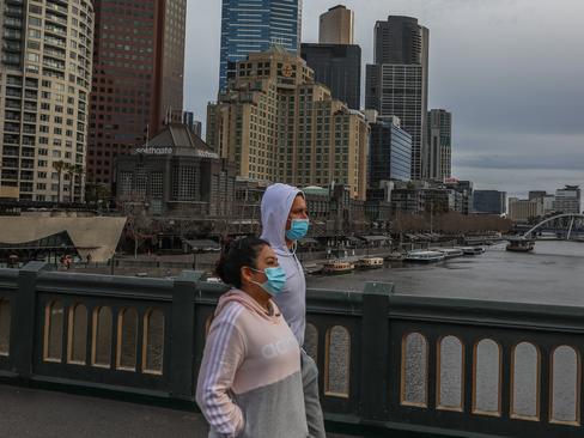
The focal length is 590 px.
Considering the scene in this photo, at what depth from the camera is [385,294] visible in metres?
5.44

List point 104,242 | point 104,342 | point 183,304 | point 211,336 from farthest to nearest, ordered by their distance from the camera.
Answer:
point 104,242 > point 104,342 > point 183,304 > point 211,336

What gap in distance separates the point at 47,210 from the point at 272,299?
81.3m

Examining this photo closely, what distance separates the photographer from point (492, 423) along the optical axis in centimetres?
511

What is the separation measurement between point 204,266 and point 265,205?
172 ft

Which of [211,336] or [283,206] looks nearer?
[211,336]

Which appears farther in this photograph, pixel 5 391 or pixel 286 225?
pixel 5 391

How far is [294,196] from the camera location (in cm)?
400

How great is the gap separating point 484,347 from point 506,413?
20704 millimetres

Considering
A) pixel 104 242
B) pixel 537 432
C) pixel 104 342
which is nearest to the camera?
pixel 537 432

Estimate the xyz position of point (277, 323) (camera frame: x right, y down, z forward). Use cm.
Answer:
(-8, 54, 304)

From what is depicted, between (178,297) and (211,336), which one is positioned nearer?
(211,336)

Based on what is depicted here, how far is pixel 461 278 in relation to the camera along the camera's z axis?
68.8 m

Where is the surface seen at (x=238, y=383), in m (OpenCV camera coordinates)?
(-0.27, 0.83, 2.95)

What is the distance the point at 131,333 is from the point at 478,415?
1123 inches

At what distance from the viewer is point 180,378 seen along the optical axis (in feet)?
19.6

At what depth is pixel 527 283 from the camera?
63.8 meters

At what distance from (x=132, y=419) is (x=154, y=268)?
47.1 meters

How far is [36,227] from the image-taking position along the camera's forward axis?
49.6 meters

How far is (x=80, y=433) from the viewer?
17.8 feet

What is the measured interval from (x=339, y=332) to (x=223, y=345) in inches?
991

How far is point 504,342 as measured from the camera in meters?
5.11

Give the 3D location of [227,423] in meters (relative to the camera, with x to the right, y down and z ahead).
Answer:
(-0.30, 0.97, 2.80)
